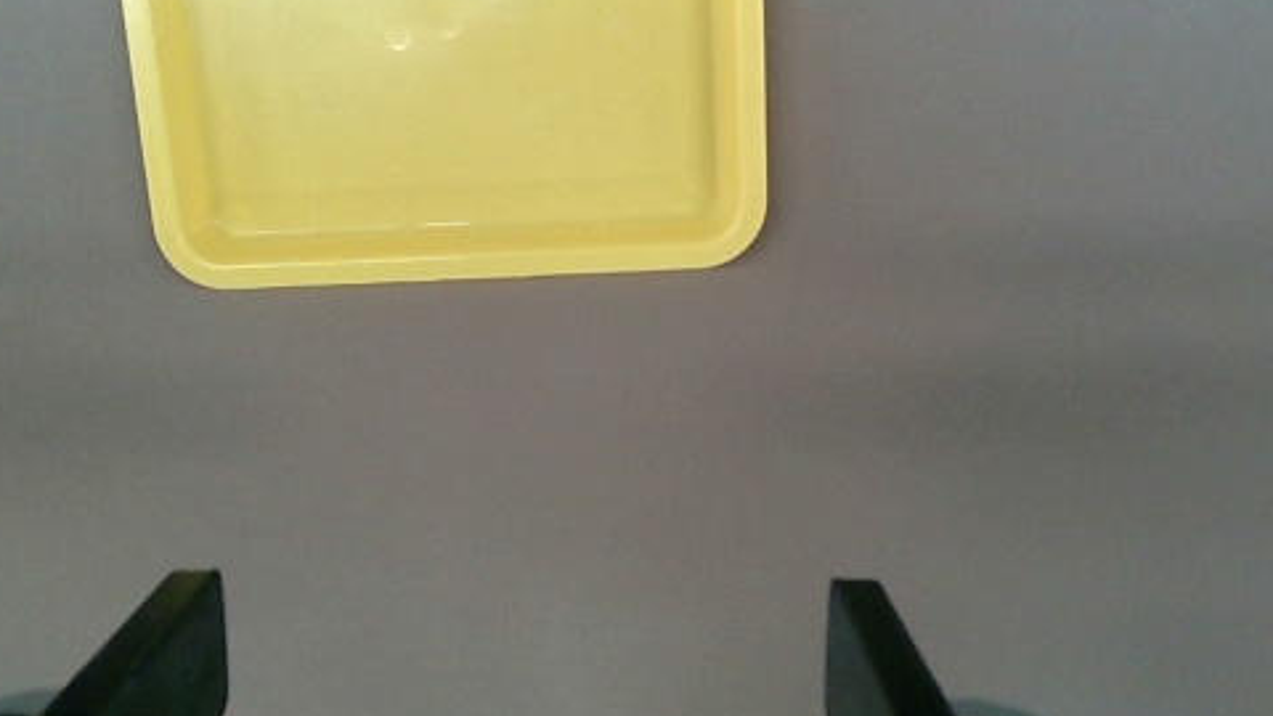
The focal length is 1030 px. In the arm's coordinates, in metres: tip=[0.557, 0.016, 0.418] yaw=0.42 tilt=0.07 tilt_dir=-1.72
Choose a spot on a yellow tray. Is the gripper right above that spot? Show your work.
Yellow tray: at (446, 1)
Spot straight below the gripper: (604, 202)
Gap right in the picture ≈ -0.084 m
Gap up in the picture ≈ 0.111 m
Picture right, in the arm's axes = (cos(yaw), sin(yaw)) = (cos(0.42), sin(0.42)) = (0.913, 0.408)
Picture up, in the arm's axes = (-sin(yaw), cos(yaw)) = (-0.408, 0.913)
Move = gap right · picture right + gap up · picture up = -0.084 · (0.913, 0.408) + 0.111 · (-0.408, 0.913) = (-0.122, 0.067) m
Target = tip + move = (0.557, 0.016) + (-0.122, 0.067) = (0.435, 0.083) m
Length of the move = √((-0.122)² + 0.067²) = 0.139 m
Lined up (within 0.02 m)? 0.139 ≥ 0.02, so no
